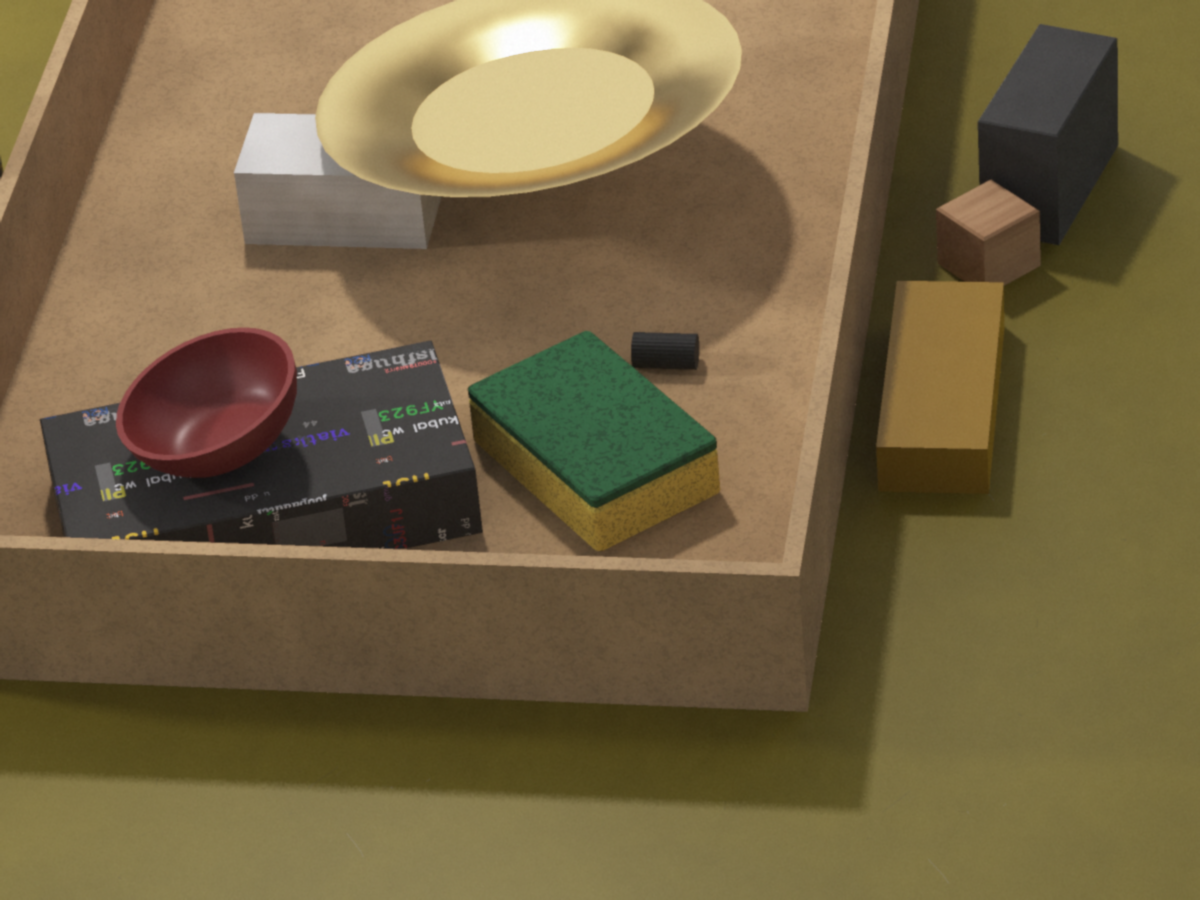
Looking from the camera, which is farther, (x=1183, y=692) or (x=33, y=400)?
(x=33, y=400)

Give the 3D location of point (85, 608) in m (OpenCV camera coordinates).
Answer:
(-0.218, 0.067, 2.001)

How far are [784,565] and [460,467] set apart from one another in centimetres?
18.5

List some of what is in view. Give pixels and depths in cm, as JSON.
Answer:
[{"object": "box", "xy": [309, 486], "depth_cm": 205.6}, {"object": "block", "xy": [319, 194], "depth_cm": 223.6}]

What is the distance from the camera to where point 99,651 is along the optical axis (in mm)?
2016

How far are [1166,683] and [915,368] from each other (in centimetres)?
21.3

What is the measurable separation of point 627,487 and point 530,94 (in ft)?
0.91

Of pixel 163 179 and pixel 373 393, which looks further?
pixel 163 179

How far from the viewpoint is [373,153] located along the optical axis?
221.1 cm

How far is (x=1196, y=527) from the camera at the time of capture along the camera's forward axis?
205.4 cm

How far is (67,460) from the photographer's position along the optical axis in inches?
81.99

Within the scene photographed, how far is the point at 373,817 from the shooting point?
1.95 metres

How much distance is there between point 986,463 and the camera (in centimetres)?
207.1

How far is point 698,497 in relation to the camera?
208.2 centimetres

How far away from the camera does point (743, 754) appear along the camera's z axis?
1.96m

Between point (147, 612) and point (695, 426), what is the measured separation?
25.9 cm

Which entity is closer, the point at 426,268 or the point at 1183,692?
the point at 1183,692

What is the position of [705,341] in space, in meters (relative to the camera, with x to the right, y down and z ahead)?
(0.049, -0.050, 2.176)
